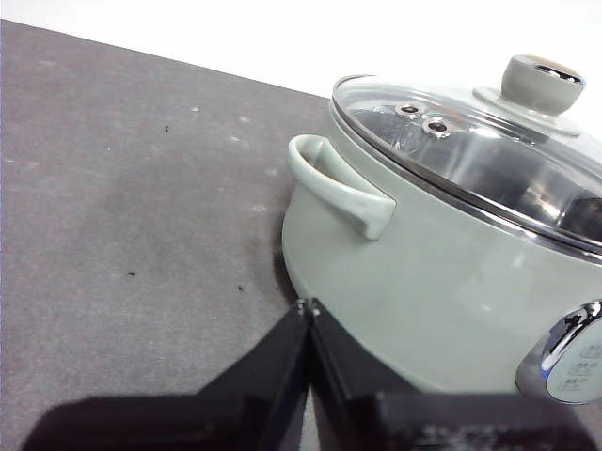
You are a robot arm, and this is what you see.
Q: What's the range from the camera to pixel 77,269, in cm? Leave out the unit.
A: 28.3
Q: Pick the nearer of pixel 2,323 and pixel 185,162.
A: pixel 2,323
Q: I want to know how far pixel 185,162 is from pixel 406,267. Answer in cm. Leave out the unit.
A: 29.4
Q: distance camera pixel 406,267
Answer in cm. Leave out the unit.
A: 22.1
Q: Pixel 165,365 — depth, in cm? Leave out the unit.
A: 24.3
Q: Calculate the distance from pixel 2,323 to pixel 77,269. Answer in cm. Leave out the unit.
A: 5.6
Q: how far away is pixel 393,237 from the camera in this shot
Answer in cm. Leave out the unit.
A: 22.1
